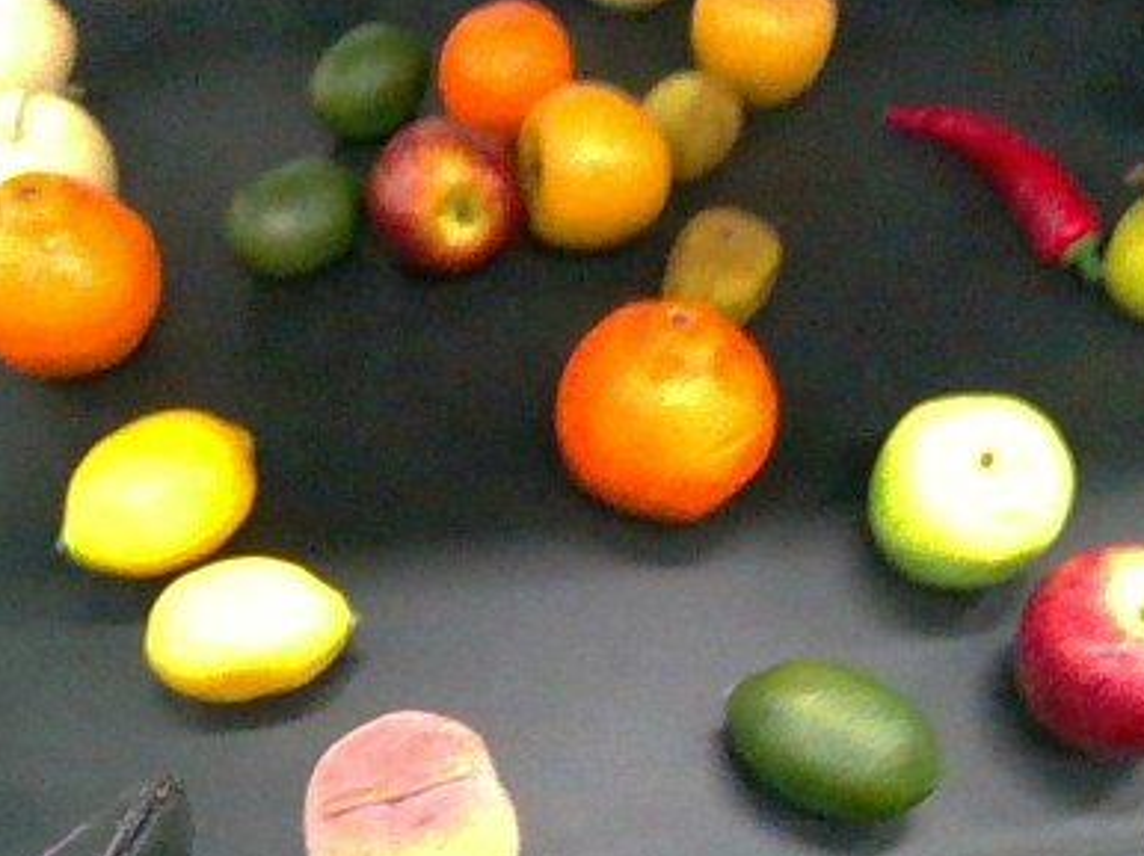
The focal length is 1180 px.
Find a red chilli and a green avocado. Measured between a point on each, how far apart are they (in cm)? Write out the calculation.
Red chilli: pixel (997, 170), depth: about 64.4 cm
Green avocado: pixel (834, 741), depth: about 41.4 cm
Offset across the image: about 31.1 cm
Depth offset = 64.4 - 41.4 = 23.0 cm
Straight-line distance = sqrt(offset across the image^2 + depth offset^2) = sqrt(31.1^2 + 23.0^2) = 38.7 cm
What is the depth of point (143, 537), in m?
0.477
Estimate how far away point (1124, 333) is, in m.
0.593
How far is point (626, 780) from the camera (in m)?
0.448
